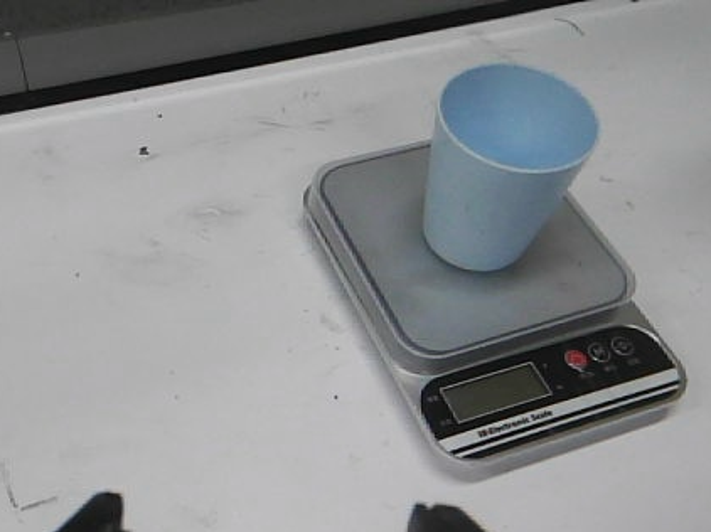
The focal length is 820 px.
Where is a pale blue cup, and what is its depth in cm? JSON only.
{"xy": [514, 135], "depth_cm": 42.5}
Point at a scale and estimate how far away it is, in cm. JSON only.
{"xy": [523, 362], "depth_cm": 42.8}
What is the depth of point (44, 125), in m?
0.54
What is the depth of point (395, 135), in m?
0.56
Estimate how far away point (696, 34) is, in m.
0.65
